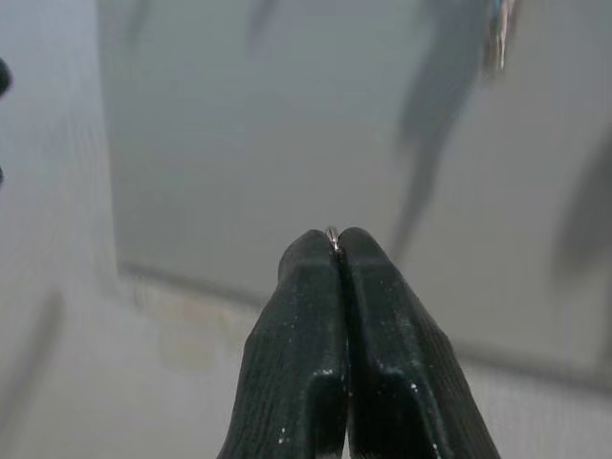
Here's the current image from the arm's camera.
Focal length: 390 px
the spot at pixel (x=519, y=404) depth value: 5.1 inches
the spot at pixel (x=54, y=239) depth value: 8.3 inches
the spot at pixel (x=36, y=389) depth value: 9.8 inches
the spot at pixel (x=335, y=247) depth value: 3.4 inches
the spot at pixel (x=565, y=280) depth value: 4.5 inches
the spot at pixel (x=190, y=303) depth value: 7.1 inches
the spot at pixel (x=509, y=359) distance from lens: 5.0 inches
